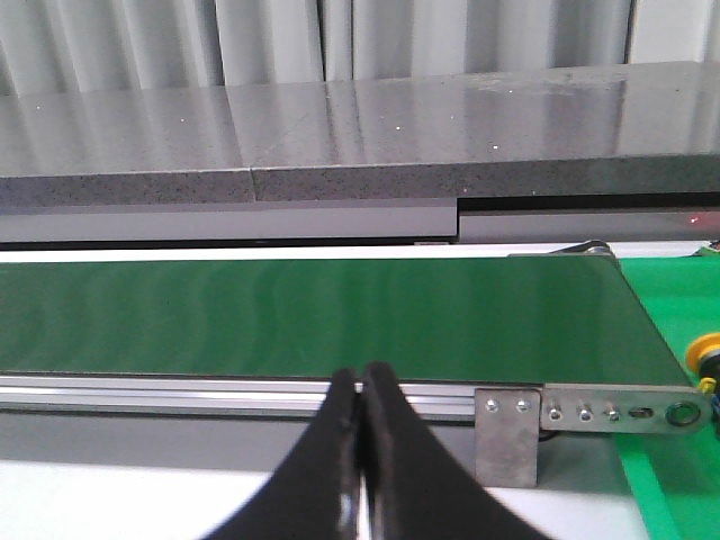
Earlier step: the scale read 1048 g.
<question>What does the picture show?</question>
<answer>A long dark green surface with a metal edge, like a conveyor belt, sits in front of a grey speckled ledge, with a brighter green surface and a yellow-and-dark object at the right and a dark pointed shape at the bottom.</answer>
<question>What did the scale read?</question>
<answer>The scale read 1048 g.</answer>
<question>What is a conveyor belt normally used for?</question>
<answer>It is used to carry items from one place to another.</answer>
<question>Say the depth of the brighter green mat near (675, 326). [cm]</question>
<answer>43.7</answer>
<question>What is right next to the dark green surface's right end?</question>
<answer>A brighter green surface.</answer>
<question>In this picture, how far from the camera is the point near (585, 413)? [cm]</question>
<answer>28.2</answer>
